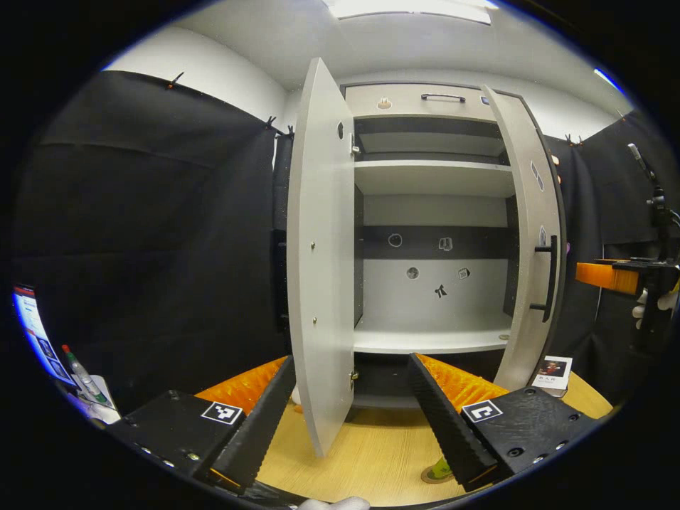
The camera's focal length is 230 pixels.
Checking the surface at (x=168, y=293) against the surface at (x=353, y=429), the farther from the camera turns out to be the surface at (x=168, y=293).
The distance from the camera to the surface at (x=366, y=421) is 51.2 cm.
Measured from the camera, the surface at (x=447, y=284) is 66.3 cm away.
